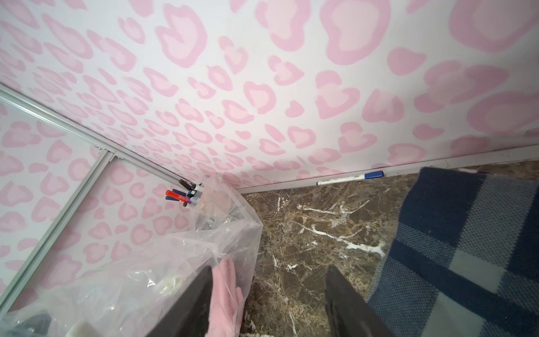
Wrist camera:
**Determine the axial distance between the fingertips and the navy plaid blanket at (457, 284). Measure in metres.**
0.053 metres along the approach axis.

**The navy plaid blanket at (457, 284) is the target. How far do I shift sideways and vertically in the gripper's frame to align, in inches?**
Move 7.1 inches to the right and 3.3 inches down.

